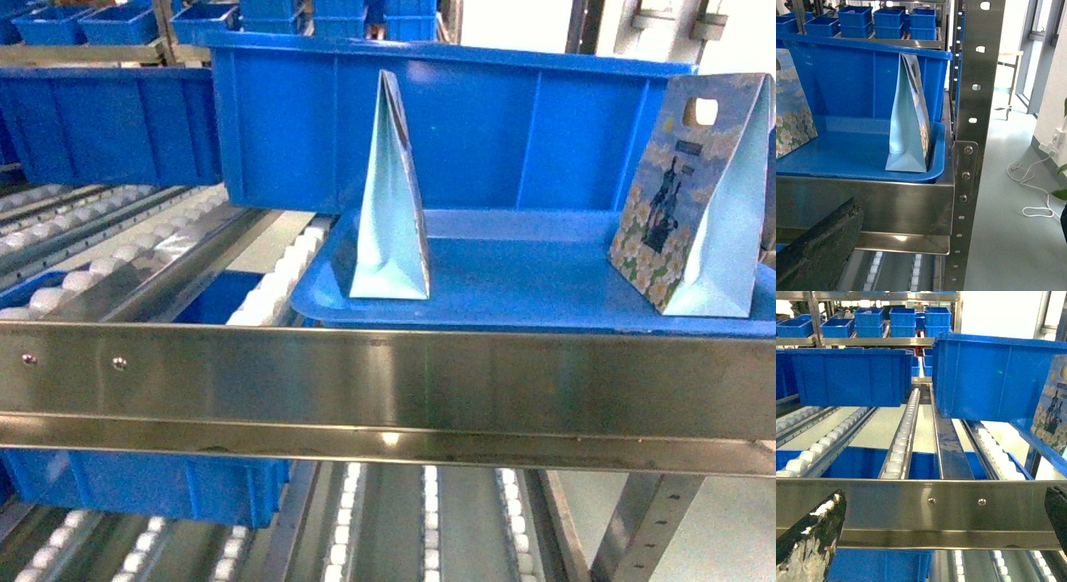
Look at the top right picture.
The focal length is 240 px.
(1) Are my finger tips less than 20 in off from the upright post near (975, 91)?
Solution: Yes
